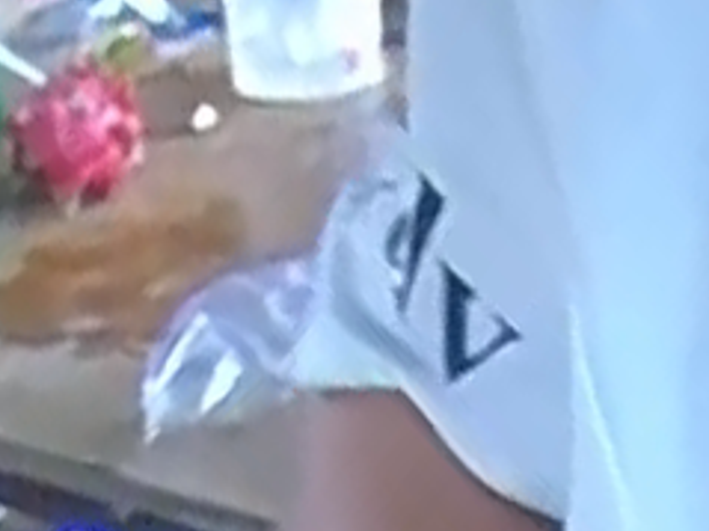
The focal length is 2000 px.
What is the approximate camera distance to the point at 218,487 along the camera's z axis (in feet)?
3.436

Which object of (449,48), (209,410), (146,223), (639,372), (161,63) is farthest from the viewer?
(161,63)

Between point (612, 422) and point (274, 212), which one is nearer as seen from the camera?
point (612, 422)

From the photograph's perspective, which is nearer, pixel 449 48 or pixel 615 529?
pixel 615 529

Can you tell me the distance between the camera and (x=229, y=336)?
109.8 cm

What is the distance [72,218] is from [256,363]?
1.066 feet

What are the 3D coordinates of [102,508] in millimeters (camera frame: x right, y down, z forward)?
(-137, 133, 1083)

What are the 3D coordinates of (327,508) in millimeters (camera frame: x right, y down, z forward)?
(-5, 47, 384)

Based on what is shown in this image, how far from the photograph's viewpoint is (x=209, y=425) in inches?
41.97

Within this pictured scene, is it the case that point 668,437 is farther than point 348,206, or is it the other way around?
point 348,206

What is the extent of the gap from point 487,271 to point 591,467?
0.152 feet

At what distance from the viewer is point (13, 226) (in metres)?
1.342

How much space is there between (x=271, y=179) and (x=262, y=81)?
0.149 m

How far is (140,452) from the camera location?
3.491 ft

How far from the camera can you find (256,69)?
1.570 meters

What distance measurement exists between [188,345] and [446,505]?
73.4 centimetres

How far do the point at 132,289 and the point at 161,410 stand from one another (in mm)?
212

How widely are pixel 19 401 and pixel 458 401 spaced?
827mm

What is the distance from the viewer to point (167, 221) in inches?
54.29

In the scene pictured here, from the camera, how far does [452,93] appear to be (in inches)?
12.85

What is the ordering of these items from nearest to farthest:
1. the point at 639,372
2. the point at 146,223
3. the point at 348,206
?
1. the point at 639,372
2. the point at 348,206
3. the point at 146,223

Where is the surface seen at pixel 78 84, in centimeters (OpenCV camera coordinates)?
(-19.7, -12.9, 141.6)

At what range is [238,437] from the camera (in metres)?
1.065
